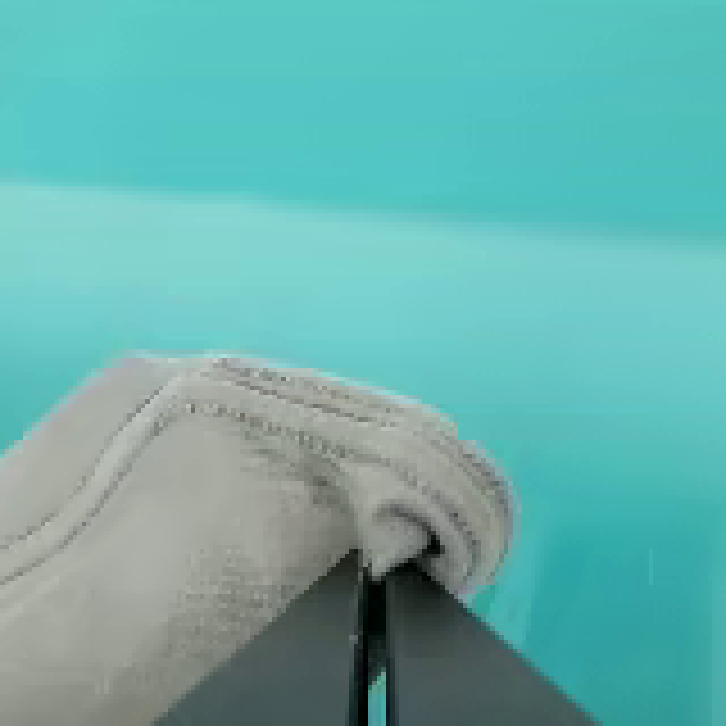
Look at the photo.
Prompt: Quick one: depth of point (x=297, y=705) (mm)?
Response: Its depth is about 110mm.

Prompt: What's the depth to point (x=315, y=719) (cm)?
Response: Looks like 10.7cm.

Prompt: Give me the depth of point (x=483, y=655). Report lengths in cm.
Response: Estimated at 12.6cm.

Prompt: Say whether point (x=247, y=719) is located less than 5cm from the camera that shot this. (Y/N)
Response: N.

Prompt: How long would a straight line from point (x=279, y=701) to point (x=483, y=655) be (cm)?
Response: 2.8cm

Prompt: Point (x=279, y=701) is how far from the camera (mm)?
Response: 111mm from the camera.

